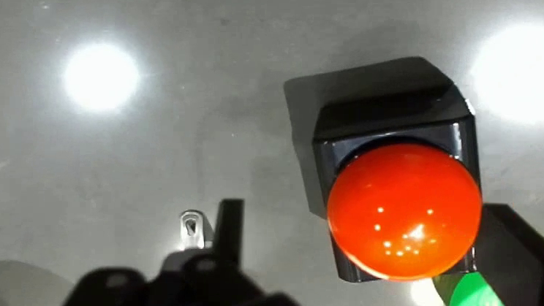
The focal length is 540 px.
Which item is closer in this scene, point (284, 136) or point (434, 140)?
point (434, 140)

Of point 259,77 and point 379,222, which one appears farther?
point 259,77

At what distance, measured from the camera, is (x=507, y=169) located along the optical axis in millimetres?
395

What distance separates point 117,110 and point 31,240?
6.71 inches

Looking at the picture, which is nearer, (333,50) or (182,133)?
(333,50)

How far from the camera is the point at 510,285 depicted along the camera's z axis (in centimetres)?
14.7

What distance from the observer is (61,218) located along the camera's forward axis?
0.487 metres

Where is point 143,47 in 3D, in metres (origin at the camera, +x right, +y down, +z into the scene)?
(-0.097, -0.080, 0.409)

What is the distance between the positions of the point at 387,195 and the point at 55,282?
38.1 cm

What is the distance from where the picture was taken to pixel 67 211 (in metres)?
0.483

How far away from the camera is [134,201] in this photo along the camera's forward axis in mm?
466

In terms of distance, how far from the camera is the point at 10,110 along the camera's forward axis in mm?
451

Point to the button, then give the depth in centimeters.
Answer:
[404,213], 27.1 centimeters

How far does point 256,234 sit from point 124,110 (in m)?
0.150

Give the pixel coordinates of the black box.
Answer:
(395,117)

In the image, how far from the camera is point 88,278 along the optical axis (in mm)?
110

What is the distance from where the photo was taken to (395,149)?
0.296 metres

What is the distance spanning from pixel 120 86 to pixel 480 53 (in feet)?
0.879

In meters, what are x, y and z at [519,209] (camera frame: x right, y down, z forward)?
(0.187, 0.043, 0.405)
